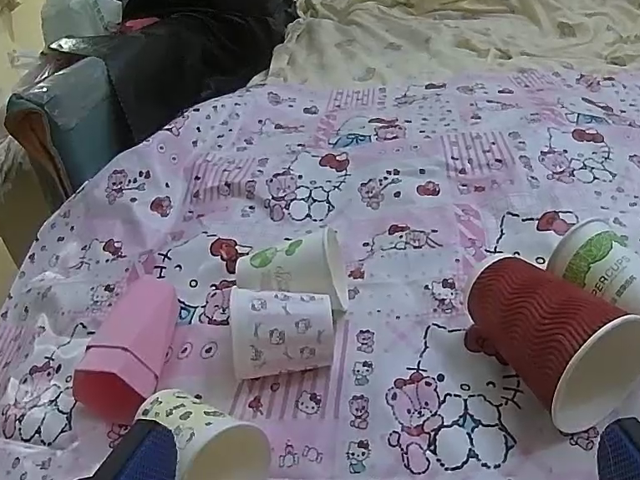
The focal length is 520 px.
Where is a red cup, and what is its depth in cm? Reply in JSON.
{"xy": [576, 349], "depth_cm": 27.8}
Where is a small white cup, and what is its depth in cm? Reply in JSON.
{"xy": [223, 458], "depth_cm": 27.7}
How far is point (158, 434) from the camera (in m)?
0.105
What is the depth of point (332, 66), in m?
1.047
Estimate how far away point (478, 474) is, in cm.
29.7
